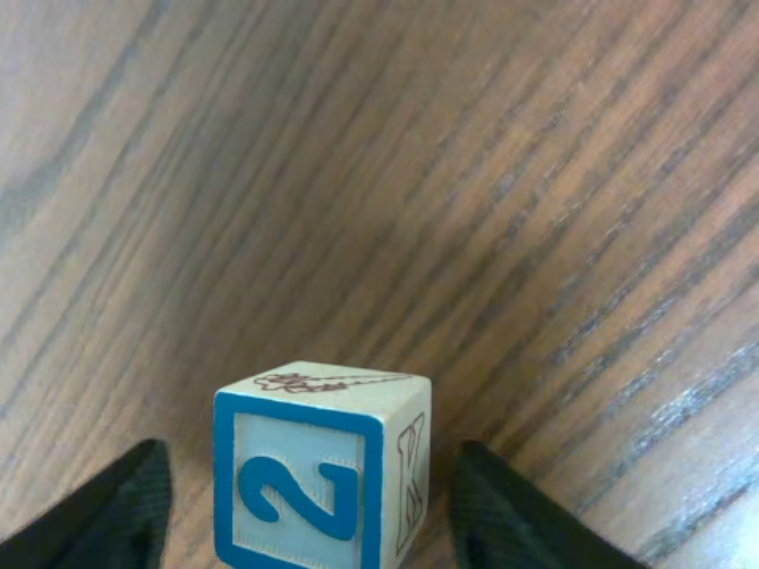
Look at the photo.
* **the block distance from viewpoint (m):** 0.077
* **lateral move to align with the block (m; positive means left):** -0.003
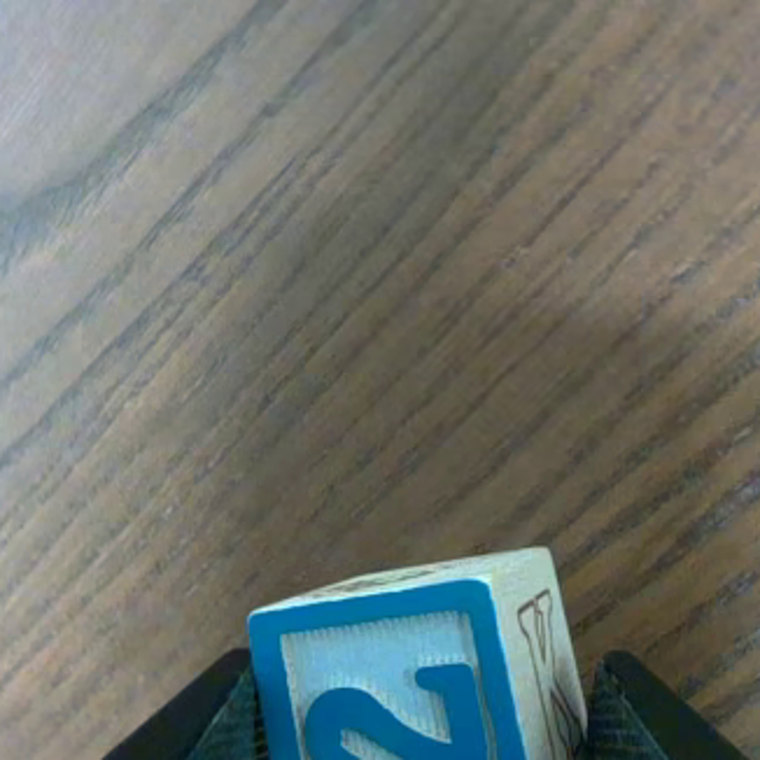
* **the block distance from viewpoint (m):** 0.079
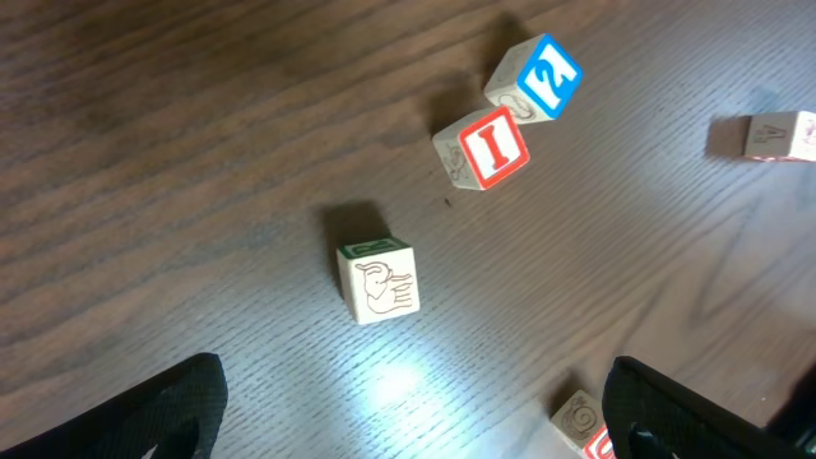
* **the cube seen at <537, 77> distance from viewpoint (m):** 0.193
